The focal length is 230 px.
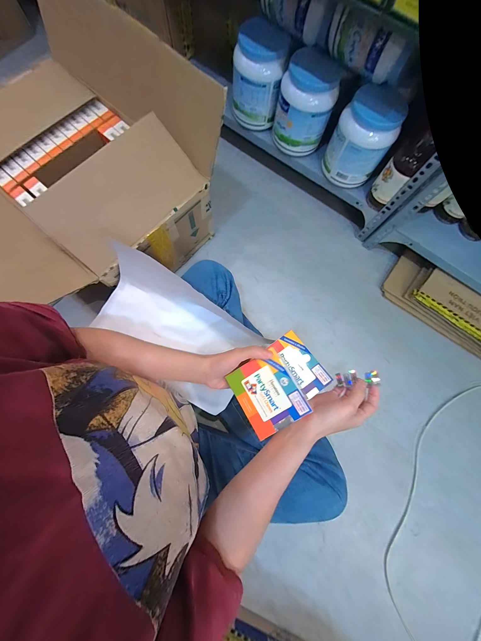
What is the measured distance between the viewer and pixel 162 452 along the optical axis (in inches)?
11.28

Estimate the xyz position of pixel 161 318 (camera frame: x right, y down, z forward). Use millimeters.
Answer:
(-174, -4, 516)

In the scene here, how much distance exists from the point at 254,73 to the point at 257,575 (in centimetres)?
123.3

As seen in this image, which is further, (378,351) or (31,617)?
(378,351)

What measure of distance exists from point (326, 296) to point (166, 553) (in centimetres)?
67.6

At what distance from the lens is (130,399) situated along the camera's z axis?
277 millimetres

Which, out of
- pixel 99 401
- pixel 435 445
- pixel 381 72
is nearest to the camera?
pixel 99 401

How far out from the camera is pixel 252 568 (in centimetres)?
56.8

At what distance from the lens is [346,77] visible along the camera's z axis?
57.5 cm

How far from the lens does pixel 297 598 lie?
0.56 meters

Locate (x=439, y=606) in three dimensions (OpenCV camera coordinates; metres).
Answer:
(0.472, 0.681, 0.557)

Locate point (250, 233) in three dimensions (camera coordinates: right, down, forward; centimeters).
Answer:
(3.1, -28.3, 76.4)

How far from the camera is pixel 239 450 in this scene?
1.599 feet

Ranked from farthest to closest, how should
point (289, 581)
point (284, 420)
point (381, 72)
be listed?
point (289, 581), point (381, 72), point (284, 420)

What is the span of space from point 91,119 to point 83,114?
18mm

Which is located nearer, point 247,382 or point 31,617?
point 31,617

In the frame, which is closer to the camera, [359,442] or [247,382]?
[247,382]

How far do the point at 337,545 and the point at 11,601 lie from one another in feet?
2.31

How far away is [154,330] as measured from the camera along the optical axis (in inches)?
20.49

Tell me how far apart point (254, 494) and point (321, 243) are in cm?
70.2

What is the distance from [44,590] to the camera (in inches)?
5.76

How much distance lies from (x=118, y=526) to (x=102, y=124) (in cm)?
81.9

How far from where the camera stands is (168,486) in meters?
0.26
